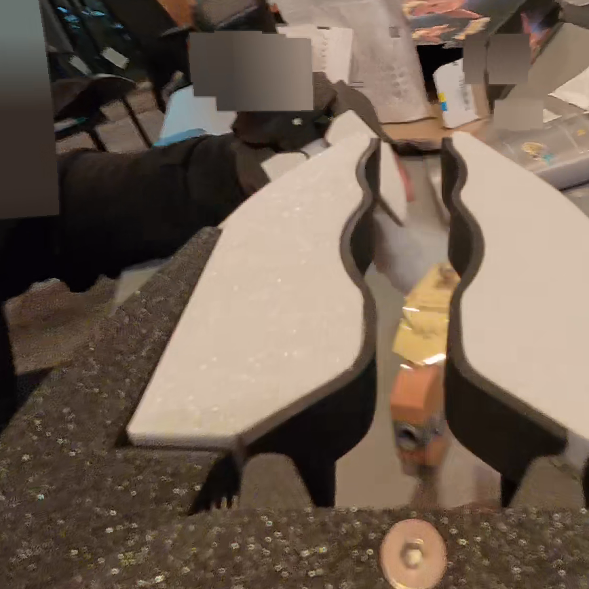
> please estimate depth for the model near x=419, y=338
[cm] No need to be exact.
26
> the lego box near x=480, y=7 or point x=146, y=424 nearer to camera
point x=146, y=424
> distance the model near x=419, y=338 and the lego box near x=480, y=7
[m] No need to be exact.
0.46
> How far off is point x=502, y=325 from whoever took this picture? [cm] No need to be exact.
8
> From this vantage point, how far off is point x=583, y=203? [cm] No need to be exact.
35
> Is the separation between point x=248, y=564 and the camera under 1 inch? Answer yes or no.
no
